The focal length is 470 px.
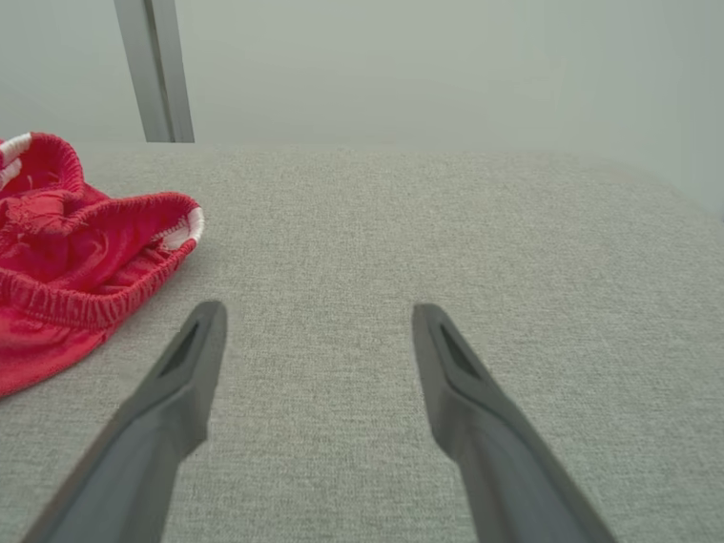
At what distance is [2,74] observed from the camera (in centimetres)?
62.0

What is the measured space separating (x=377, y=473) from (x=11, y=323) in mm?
160

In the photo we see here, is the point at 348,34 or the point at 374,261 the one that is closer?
the point at 374,261

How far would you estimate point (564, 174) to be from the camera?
414mm

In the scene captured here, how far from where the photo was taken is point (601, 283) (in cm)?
28.5

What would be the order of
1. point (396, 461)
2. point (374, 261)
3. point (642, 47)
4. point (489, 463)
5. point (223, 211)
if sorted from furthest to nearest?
point (642, 47)
point (223, 211)
point (374, 261)
point (396, 461)
point (489, 463)

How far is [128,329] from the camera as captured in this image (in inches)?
8.47

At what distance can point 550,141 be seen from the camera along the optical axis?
0.778 m

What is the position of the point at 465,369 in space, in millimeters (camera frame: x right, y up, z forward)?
(19, -19, 91)

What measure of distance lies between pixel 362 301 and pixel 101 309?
126 millimetres

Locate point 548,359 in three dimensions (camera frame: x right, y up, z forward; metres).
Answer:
(0.087, -0.041, 0.232)

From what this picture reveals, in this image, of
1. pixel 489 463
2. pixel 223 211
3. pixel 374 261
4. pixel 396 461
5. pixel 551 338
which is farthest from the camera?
pixel 223 211

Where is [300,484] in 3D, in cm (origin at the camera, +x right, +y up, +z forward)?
(-2.2, -7.9, 17.1)

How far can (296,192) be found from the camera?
336 mm

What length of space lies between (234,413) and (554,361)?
0.149m

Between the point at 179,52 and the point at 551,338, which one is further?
the point at 179,52

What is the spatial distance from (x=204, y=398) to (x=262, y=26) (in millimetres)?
664

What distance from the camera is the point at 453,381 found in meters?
0.086

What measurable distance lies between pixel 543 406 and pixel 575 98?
2.182ft

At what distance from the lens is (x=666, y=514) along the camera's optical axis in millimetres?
180

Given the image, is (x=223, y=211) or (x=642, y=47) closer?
(x=223, y=211)

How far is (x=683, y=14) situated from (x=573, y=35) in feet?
0.490

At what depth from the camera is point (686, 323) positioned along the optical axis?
0.265 meters
